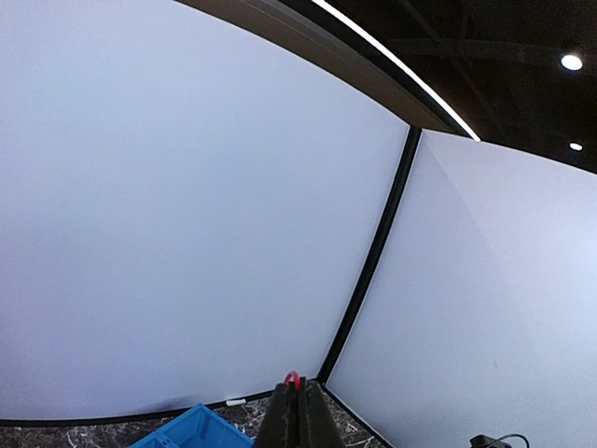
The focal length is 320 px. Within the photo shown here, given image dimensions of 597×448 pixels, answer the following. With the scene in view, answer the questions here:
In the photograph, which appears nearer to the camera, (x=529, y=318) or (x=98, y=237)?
(x=98, y=237)

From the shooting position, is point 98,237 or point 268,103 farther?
point 268,103

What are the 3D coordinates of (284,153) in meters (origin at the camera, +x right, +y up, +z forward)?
(-0.013, 0.159, 0.699)

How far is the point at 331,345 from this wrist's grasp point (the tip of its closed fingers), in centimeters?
107.5

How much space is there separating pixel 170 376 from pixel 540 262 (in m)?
0.97

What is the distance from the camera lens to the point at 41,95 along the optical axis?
1.230 ft

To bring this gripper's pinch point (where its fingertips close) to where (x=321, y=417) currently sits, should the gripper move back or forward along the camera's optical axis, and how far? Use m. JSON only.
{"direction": "back", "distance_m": 0.023}

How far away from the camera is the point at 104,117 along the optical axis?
45.5 centimetres

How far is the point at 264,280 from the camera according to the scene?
79.1cm

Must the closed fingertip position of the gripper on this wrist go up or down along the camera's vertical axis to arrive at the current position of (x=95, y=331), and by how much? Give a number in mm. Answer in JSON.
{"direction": "down", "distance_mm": 169}

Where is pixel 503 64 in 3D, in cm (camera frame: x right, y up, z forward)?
(197.6, 149.1, 225.9)

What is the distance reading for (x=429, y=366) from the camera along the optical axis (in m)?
0.82

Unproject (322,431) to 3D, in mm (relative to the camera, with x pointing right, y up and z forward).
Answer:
(7, -48, 64)

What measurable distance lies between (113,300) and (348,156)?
65.8 centimetres

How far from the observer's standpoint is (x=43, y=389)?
50.8cm

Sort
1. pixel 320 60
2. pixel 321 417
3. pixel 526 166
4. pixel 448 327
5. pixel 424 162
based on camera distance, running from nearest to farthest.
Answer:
pixel 321 417, pixel 526 166, pixel 448 327, pixel 424 162, pixel 320 60

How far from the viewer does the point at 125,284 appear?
576 millimetres

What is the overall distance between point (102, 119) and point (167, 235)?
0.840 feet

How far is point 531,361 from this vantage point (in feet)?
1.96

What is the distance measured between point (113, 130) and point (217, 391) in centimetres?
74.3

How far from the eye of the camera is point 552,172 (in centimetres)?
61.2

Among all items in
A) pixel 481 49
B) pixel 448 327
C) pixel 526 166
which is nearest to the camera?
pixel 526 166

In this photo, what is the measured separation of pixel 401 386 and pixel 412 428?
0.15 meters

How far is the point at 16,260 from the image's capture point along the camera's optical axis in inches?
16.73

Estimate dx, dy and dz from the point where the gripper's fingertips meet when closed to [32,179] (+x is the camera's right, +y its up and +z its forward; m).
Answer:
(-0.434, 0.130, 0.317)

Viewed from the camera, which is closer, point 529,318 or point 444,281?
point 529,318

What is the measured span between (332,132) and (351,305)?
1.936 feet
